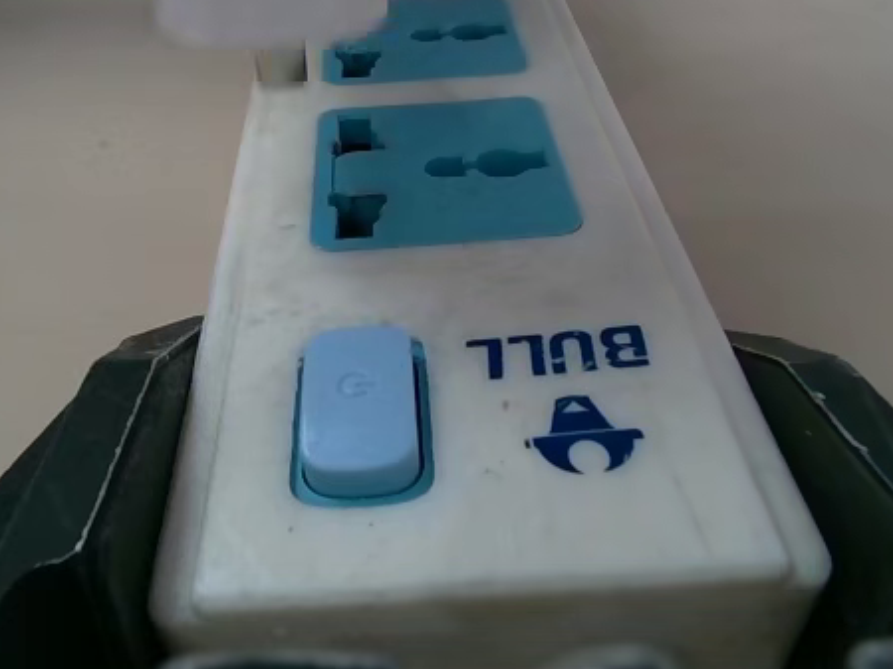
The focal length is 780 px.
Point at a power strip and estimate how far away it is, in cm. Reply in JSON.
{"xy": [604, 499], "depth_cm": 6.5}
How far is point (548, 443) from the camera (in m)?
0.069
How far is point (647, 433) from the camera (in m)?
0.069
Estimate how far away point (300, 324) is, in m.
0.082
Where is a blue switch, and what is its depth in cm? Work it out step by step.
Location: (356, 401)
Edges: (300, 412), (419, 412)
Size in the image = 419 - 300 = 119 px
Actual size ~ 1.1 cm
Depth = focal length * actual size / size in the image = 780 * 1.1 / 119 = 7.2 cm
